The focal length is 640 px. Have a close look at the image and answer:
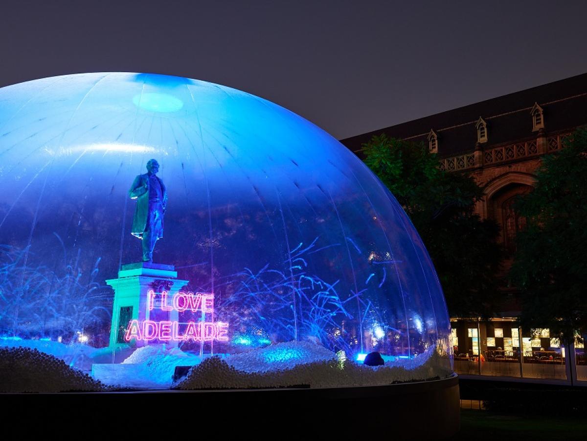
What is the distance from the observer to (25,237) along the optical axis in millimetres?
12125

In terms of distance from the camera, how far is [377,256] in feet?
43.8

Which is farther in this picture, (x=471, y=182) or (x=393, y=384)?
(x=471, y=182)

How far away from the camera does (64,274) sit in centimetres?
1236

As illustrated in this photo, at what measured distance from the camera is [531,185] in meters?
44.4

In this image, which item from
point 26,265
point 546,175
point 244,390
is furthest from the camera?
point 546,175

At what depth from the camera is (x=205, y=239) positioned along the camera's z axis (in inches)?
514

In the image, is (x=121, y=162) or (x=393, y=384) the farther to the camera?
(x=121, y=162)

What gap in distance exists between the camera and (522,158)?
149 ft

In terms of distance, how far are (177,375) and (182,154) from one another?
16.7ft

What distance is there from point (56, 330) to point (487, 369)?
28.0m

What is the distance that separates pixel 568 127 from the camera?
146 feet

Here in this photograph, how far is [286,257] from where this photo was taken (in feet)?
42.0

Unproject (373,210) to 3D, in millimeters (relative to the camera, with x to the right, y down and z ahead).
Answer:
(1739, -218, 13883)

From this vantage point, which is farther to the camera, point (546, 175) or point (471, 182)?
point (471, 182)

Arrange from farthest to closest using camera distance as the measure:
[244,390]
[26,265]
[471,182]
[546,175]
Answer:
[471,182], [546,175], [26,265], [244,390]

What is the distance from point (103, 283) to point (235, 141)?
12.8ft

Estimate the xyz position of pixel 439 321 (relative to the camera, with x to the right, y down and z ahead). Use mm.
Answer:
(3247, 2243, 14242)

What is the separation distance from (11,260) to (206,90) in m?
5.38

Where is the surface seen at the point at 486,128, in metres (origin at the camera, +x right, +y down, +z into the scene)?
(14.98, -7.12, 49.56)

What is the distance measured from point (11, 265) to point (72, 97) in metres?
3.71

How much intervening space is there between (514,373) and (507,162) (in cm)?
1809

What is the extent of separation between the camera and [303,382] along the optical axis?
1058 cm
